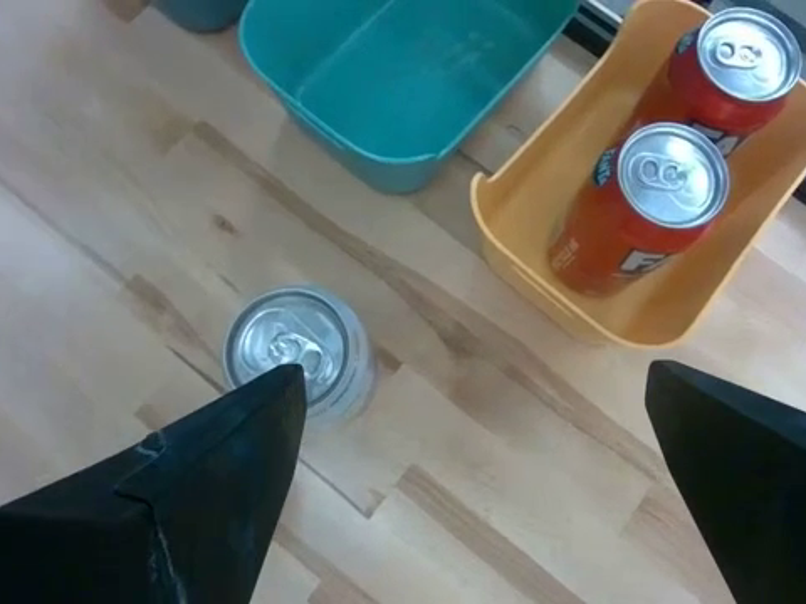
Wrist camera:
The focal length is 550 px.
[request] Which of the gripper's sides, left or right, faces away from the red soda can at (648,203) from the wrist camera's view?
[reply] left
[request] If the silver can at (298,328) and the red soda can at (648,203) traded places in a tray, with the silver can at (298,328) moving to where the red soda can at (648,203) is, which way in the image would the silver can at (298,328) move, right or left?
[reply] right
